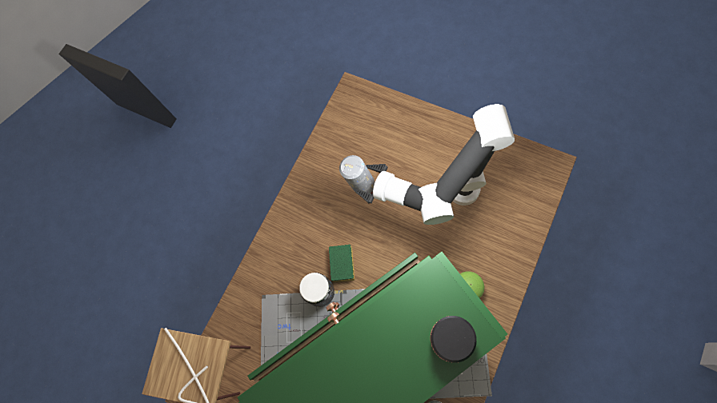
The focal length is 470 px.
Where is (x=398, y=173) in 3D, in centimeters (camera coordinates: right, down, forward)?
(12.4, -8.7, 147.1)

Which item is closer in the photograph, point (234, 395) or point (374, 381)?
point (374, 381)

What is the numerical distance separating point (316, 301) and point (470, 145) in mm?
580

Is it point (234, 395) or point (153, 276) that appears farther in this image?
point (153, 276)

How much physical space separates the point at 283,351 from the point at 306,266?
360 mm

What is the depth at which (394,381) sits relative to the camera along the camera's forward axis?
0.90m

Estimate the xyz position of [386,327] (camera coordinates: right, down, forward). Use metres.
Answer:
(0.056, 0.250, 0.930)

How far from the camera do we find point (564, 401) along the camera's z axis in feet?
6.75

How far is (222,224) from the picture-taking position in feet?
8.08

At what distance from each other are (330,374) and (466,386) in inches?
20.31

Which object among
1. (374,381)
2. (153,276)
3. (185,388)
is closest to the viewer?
(374,381)

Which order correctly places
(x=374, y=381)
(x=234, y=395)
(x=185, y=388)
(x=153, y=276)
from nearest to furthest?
(x=374, y=381) < (x=185, y=388) < (x=234, y=395) < (x=153, y=276)

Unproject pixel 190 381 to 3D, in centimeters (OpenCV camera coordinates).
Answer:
(-39.9, 42.9, 111.5)

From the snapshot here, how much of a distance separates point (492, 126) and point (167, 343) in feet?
3.04

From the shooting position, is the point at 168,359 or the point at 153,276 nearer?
the point at 168,359

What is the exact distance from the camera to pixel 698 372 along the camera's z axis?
2.05 m

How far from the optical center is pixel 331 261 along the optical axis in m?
1.36

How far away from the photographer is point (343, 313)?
3.657 ft

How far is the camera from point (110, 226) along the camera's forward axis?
251.6cm

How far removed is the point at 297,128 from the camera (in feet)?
8.52

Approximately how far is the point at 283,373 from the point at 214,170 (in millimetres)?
1834

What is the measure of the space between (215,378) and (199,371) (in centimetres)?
4.4

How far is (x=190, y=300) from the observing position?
2.35 m
